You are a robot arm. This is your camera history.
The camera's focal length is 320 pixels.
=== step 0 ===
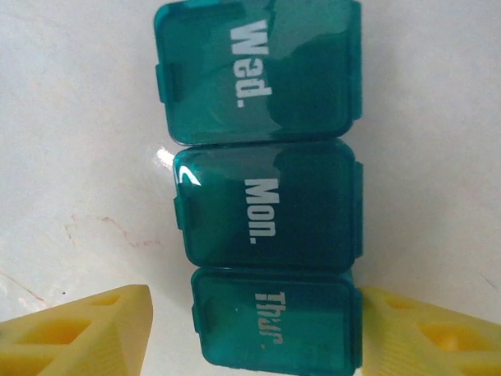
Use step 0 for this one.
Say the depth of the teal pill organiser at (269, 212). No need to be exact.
7 centimeters
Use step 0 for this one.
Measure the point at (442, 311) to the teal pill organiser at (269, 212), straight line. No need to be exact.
5 centimeters
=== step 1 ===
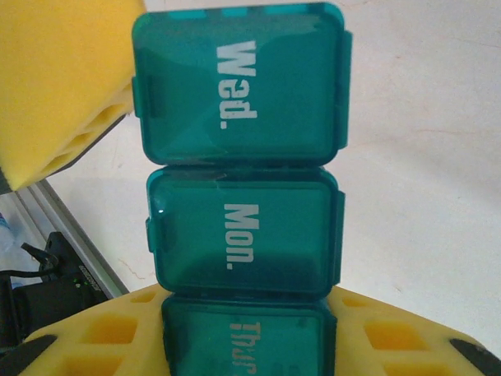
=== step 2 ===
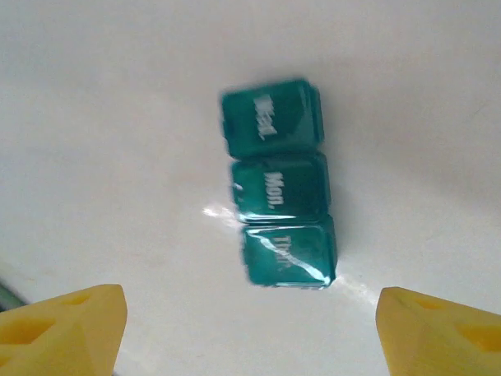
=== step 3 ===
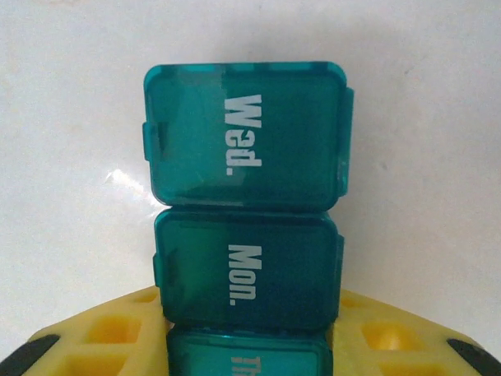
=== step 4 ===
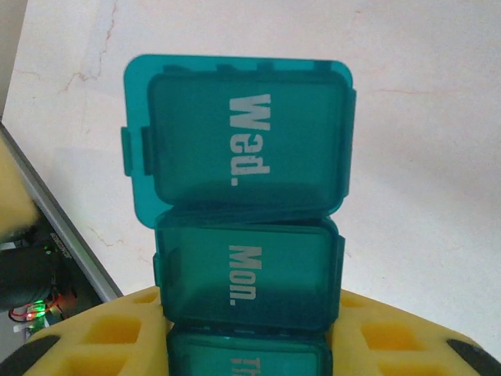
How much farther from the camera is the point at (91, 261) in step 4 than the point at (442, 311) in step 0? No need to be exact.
24 centimeters
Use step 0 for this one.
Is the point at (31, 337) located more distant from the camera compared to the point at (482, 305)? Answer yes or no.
No
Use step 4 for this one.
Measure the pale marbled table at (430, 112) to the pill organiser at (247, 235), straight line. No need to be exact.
13 centimeters
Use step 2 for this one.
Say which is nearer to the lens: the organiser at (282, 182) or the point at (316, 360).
The organiser at (282, 182)
